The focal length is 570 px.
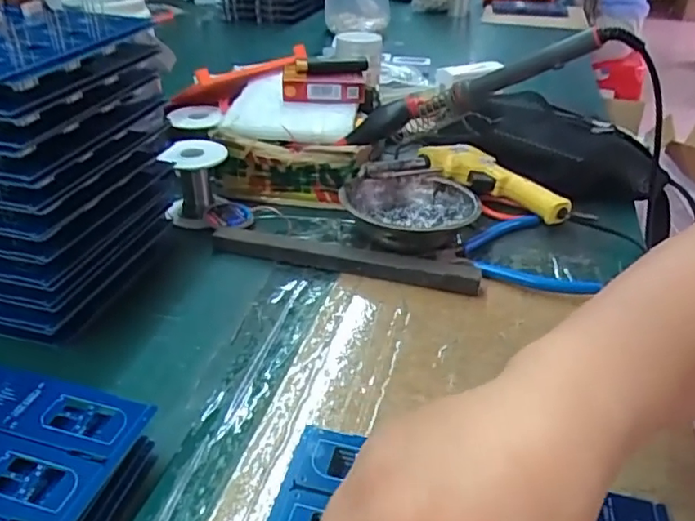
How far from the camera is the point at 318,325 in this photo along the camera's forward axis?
43.4cm

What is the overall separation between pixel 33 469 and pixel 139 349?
132 mm

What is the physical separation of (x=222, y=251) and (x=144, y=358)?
0.453 ft

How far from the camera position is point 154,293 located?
468 mm

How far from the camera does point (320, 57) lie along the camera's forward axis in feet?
3.411

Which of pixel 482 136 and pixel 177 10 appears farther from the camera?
pixel 177 10

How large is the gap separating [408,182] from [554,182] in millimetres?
149

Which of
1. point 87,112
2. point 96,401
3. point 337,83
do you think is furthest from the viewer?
point 337,83

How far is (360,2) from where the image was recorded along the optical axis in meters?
1.199

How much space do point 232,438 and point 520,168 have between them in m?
0.406

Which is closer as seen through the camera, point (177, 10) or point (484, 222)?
point (484, 222)

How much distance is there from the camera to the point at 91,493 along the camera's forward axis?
28.3cm

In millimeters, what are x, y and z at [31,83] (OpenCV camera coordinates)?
(-180, -101, 327)

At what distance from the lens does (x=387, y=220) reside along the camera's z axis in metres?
0.562

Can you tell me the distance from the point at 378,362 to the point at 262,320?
0.327 ft

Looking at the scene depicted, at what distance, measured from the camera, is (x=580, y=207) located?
0.586 meters

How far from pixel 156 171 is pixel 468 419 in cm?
36.8

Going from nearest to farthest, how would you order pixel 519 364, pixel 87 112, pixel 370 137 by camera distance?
pixel 519 364
pixel 87 112
pixel 370 137

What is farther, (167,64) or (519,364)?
(167,64)

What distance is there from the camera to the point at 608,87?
2.050m

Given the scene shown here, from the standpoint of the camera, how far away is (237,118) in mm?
581

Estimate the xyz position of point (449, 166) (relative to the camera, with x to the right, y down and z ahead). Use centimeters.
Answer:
(10.5, -9.6, 58.9)

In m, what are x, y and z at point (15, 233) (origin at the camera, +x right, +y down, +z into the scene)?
(-0.210, -0.017, 0.363)
